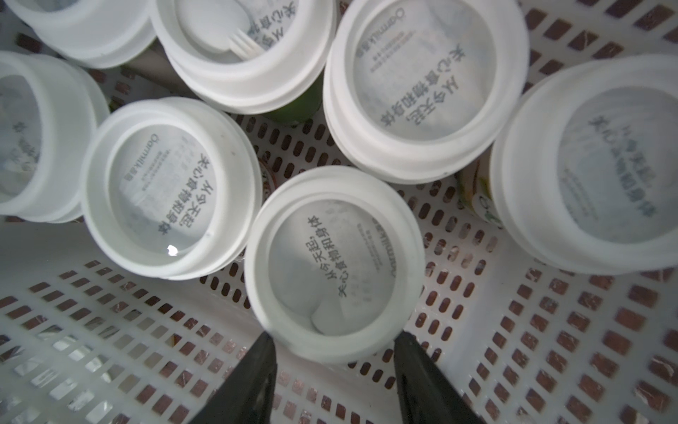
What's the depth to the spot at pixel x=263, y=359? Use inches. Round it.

~3 in

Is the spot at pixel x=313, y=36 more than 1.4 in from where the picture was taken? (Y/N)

Y

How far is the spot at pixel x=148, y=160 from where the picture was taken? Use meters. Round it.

~0.10 m

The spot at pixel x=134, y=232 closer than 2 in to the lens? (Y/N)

N

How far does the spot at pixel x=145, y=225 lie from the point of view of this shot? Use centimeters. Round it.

~10 cm

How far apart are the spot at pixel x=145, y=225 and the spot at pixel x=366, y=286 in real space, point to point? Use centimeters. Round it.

~10 cm

